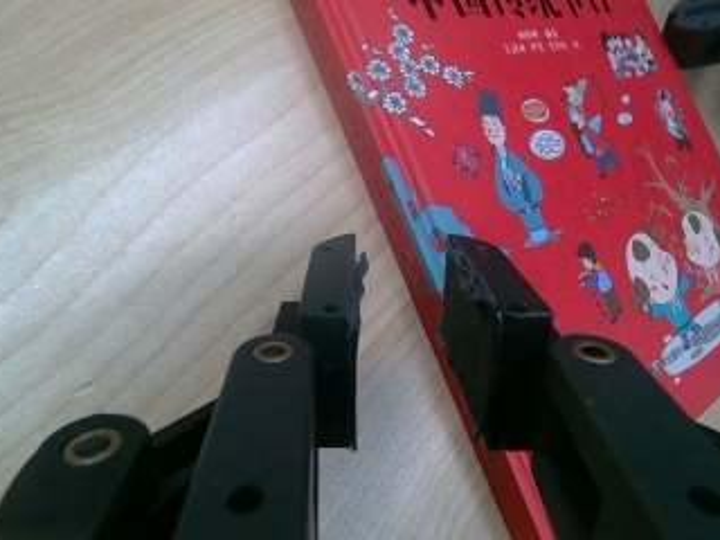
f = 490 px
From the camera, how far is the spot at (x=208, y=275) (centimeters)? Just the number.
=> 10.9
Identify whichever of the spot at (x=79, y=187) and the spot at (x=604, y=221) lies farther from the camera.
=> spot at (x=604, y=221)
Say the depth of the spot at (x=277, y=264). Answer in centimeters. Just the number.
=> 11.7
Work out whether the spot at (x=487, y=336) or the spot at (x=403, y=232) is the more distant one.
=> spot at (x=403, y=232)
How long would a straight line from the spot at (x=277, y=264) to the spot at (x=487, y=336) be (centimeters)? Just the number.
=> 5.8
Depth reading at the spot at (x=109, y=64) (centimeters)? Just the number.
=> 11.1
